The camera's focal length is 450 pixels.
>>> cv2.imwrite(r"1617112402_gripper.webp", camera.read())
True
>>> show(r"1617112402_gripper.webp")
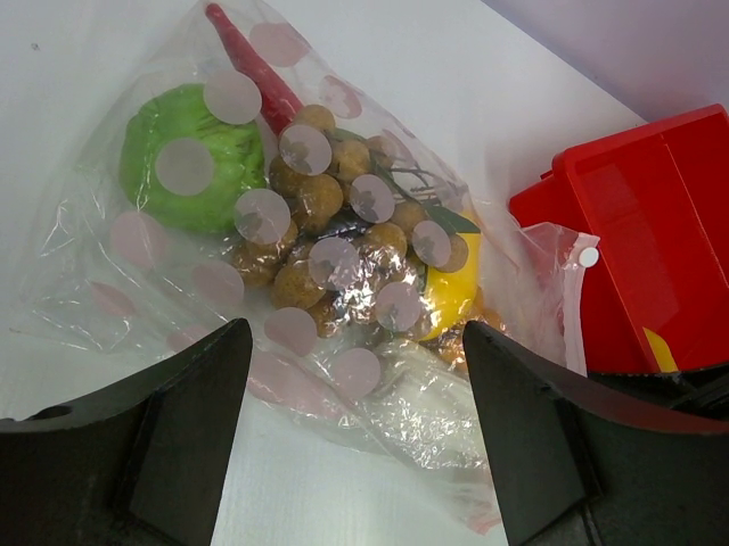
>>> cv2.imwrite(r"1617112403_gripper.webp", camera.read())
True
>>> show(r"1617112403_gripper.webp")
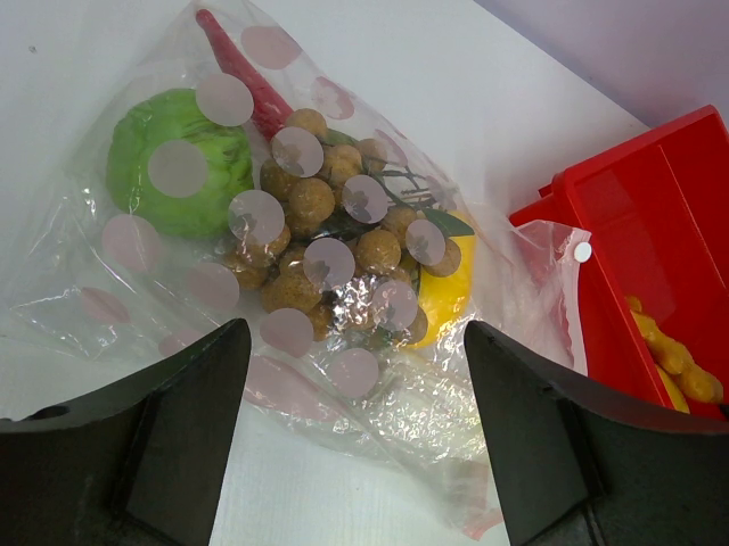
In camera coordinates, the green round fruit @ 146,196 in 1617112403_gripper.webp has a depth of 0.201 m.
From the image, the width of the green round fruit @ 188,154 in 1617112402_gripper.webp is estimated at 0.063 m.
